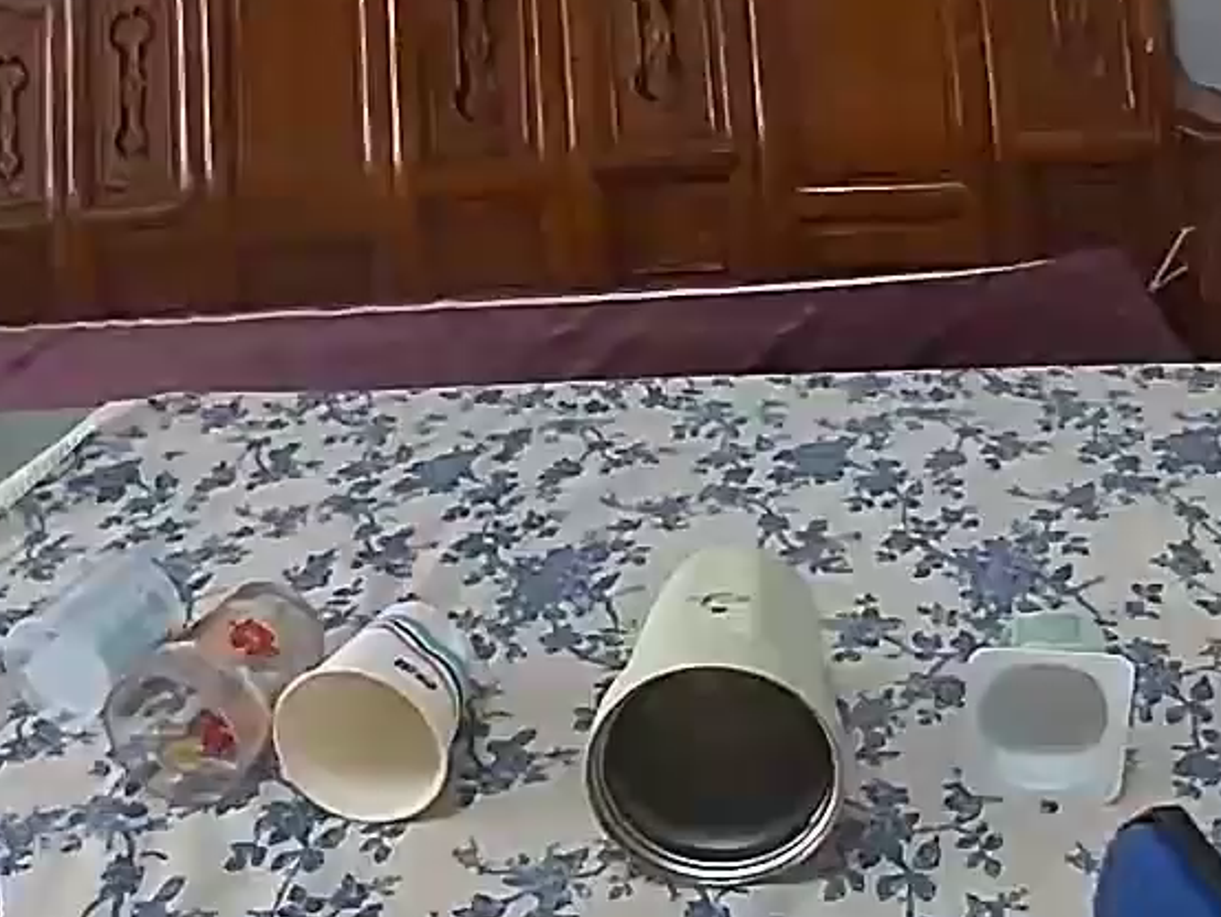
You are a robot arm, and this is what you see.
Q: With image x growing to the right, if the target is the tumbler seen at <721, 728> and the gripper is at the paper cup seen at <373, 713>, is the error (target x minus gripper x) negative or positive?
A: positive
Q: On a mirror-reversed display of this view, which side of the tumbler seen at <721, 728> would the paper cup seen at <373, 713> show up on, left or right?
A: right
